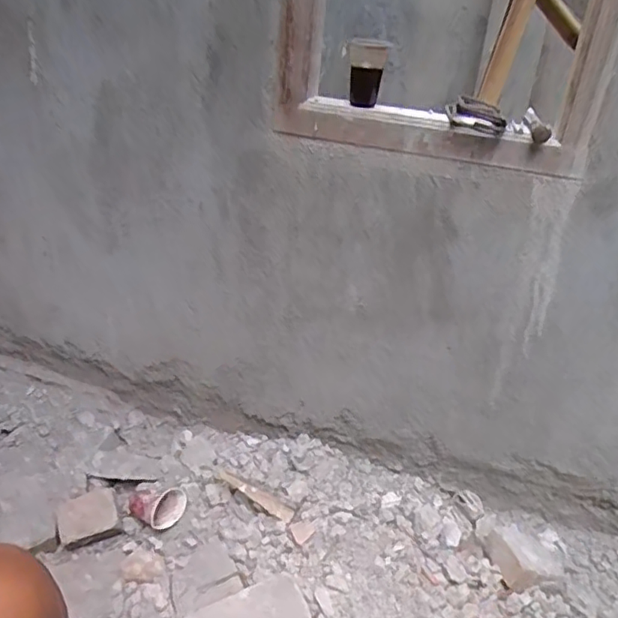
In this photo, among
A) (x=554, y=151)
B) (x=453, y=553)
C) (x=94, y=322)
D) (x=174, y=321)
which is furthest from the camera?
(x=94, y=322)

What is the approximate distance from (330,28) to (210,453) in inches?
78.33

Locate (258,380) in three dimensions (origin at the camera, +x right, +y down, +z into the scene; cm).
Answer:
(-10.2, 14.5, 120.2)

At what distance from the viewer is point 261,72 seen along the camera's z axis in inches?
37.17

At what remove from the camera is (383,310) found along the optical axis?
3.523 ft

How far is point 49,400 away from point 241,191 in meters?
0.727

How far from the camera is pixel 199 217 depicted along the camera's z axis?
3.729ft

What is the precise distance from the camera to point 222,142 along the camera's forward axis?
1047 millimetres

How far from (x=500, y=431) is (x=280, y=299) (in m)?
0.478

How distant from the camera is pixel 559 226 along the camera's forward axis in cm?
91.0

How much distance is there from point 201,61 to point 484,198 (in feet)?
1.618

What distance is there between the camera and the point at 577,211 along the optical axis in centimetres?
89.4

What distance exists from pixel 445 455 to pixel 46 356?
946 mm

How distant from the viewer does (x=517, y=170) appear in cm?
89.4

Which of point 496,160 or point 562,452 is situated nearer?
point 496,160

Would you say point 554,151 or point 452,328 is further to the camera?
point 452,328

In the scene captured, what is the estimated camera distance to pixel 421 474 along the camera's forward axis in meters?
1.197

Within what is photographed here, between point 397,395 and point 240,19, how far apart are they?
706 mm

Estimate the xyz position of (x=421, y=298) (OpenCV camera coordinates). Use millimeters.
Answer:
(196, -18, 1043)

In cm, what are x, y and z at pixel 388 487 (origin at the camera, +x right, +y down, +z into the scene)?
(15.8, 35.1, 117.5)

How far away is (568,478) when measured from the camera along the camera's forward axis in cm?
108.6

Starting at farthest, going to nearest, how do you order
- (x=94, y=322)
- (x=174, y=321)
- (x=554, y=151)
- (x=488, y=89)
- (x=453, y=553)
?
(x=94, y=322) → (x=174, y=321) → (x=488, y=89) → (x=453, y=553) → (x=554, y=151)
